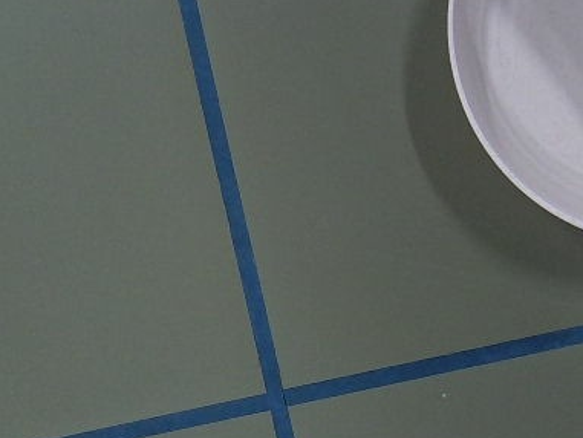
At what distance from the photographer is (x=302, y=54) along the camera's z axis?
404 millimetres

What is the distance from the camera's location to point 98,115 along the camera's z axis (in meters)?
0.41

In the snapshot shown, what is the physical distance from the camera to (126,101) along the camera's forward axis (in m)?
0.41

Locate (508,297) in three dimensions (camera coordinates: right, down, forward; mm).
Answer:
(123, 44, 397)

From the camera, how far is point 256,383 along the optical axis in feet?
1.33

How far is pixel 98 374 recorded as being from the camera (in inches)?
16.15

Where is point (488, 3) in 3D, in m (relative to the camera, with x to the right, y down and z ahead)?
(0.107, -0.117, 0.387)

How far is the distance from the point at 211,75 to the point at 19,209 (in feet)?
0.44

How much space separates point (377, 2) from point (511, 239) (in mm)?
153

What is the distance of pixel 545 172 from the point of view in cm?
38.6

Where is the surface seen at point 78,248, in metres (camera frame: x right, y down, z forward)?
(-0.121, 0.017, 0.411)

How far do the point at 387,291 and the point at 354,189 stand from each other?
61 mm

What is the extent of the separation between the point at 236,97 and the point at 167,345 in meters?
0.15

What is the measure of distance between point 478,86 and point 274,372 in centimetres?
19.5

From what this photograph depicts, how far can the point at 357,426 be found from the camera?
1.318 feet

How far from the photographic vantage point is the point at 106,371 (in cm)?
41.0

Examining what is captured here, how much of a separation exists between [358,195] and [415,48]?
0.289ft

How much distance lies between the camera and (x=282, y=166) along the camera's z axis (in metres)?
0.40
